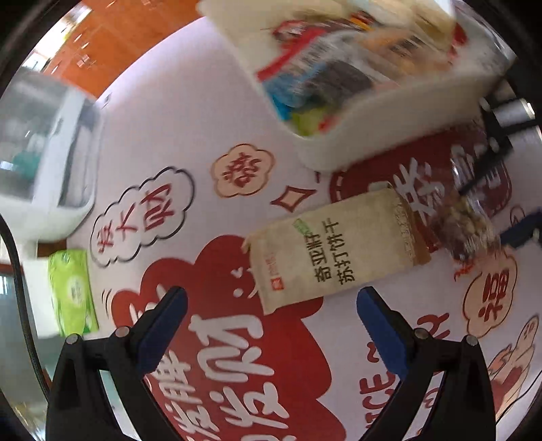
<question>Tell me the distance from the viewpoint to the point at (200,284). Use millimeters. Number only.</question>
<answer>172</answer>
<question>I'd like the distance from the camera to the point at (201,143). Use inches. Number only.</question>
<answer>7.3</answer>
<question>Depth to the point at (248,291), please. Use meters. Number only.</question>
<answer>0.159</answer>
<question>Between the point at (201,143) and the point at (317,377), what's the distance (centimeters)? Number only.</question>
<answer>23.7</answer>
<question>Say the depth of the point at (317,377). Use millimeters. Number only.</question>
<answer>137</answer>
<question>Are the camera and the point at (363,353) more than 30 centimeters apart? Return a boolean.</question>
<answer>False</answer>
